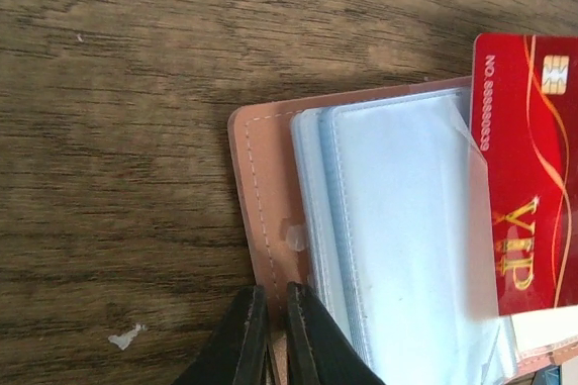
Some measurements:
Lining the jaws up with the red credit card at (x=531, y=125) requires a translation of 75 millimeters right and 34 millimeters up.
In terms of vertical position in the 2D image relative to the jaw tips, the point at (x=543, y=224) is further up.
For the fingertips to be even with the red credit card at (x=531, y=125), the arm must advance 38 millimeters.
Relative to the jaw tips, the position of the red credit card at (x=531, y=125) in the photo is higher.
